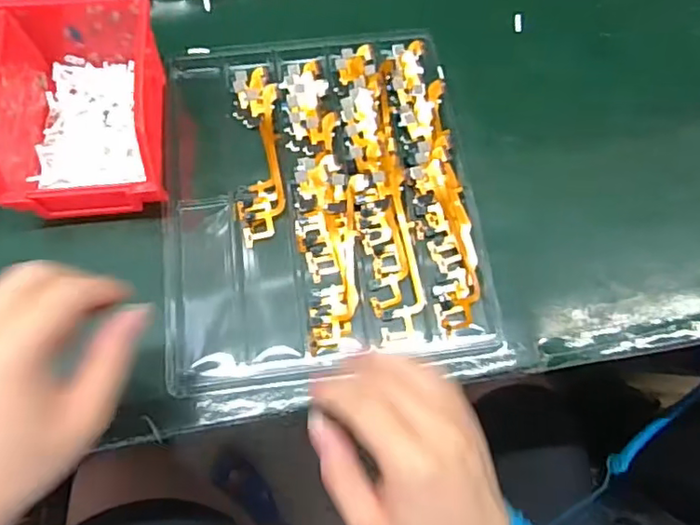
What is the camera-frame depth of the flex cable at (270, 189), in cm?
42.5
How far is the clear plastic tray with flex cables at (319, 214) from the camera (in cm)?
41.5
